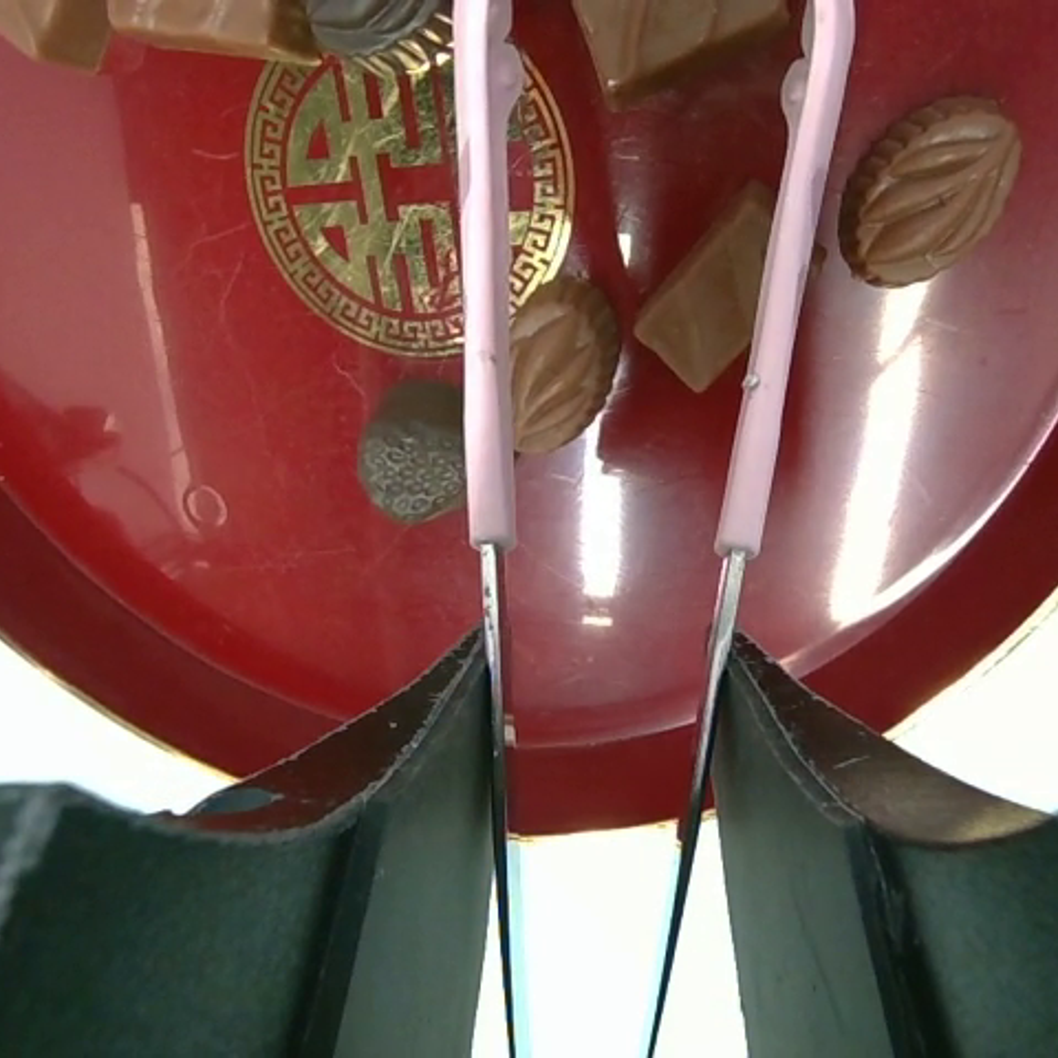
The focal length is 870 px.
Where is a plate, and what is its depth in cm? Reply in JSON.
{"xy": [175, 270], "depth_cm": 19.0}
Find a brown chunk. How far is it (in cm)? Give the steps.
Position in the image: (267, 31)
Opposite edges: (117, 31), (309, 31)
Span in pixels = 309 - 117 = 192 px
Physical span ~ 3.6 cm
Distance = focal length * physical span / span in pixels = 870 * 3.6 / 192 = 16.3 cm
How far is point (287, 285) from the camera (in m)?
0.187
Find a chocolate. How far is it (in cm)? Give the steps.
Position in the image: (929, 188)
Opposite edges: (878, 142), (978, 241)
Span in pixels = sqrt((978 - 878)**2 + (241 - 142)**2) = 141 px
Physical span ~ 2.5 cm
Distance = focal length * physical span / span in pixels = 870 * 2.5 / 141 = 15.4 cm
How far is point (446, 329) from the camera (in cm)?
18.4
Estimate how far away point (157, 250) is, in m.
0.189
